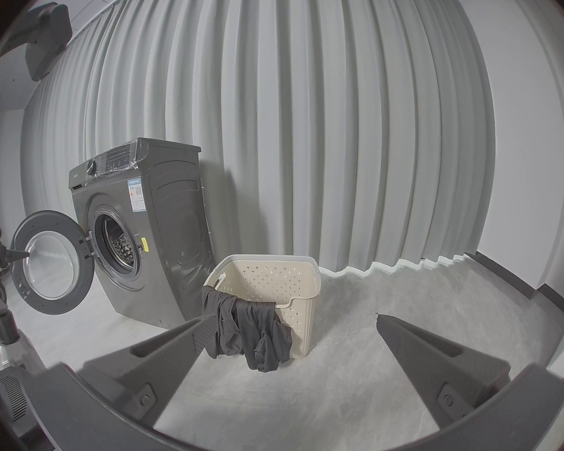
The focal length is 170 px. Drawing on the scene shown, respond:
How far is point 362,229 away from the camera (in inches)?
41.47

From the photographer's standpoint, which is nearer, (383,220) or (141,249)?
(141,249)

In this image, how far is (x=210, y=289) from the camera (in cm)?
50.0

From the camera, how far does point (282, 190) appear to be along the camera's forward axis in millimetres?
988

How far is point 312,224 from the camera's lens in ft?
3.425

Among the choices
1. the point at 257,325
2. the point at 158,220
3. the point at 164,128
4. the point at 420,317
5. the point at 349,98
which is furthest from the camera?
the point at 164,128

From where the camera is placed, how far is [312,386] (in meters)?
0.464

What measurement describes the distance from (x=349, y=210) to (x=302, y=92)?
2.458 feet

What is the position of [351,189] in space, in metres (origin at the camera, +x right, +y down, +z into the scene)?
(0.423, -0.221, 0.981)

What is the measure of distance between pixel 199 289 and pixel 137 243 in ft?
1.234

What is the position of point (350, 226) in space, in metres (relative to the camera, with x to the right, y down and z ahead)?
(0.446, 0.006, 1.058)

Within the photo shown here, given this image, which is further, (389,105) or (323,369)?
(389,105)

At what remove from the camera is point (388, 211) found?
3.355ft

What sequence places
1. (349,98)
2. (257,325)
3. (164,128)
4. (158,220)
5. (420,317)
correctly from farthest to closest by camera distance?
(164,128), (349,98), (420,317), (158,220), (257,325)

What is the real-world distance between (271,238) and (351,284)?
0.609 m

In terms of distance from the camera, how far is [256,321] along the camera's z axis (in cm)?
47.5

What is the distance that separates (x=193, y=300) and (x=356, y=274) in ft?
3.393

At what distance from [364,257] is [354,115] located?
0.915 meters

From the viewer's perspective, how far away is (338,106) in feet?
2.678

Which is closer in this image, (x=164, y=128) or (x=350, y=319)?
(x=350, y=319)

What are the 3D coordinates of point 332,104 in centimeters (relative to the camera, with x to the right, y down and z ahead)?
(27.4, -68.9, 82.8)

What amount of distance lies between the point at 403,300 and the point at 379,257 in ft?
1.257

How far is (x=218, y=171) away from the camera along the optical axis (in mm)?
1011
